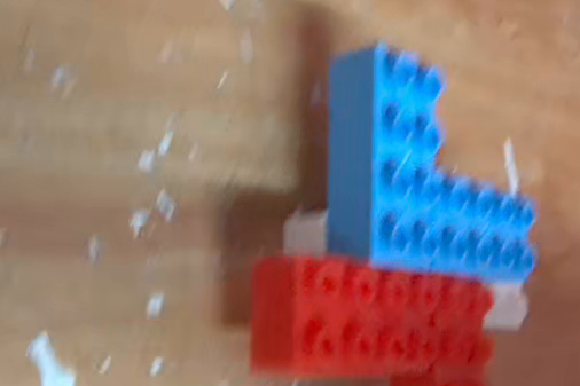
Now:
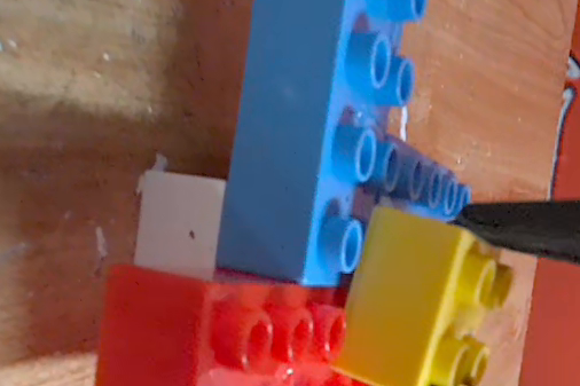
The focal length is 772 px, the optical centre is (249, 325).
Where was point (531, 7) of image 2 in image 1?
out of view
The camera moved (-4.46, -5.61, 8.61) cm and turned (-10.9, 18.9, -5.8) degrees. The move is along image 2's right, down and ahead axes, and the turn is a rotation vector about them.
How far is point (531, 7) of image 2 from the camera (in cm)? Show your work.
Same point in image 1: out of view, so can't triangulate
Estimated depth ~ 43.7 cm
